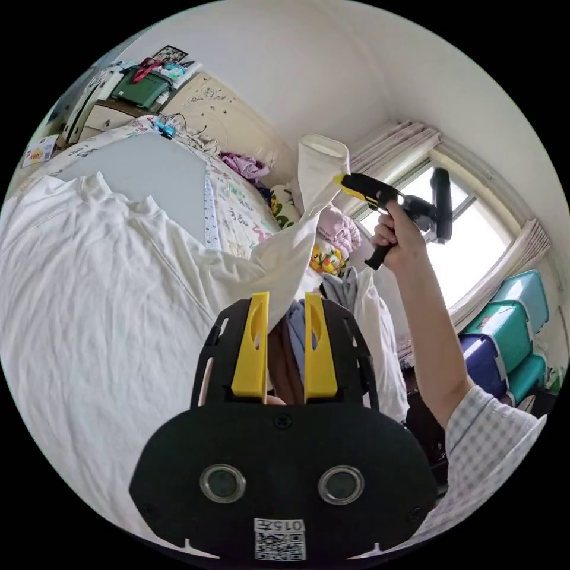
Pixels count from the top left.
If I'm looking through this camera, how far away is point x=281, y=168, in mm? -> Its depth is about 1823mm.
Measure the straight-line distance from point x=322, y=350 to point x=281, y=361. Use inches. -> Roughly 11.0in in a straight line.
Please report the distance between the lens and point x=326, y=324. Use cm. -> Roughly 9.2cm from the viewpoint.
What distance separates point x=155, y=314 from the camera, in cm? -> 18.6cm.
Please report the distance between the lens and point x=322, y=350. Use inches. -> It's roughly 3.0in from the lens.
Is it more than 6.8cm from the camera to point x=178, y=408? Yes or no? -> Yes.
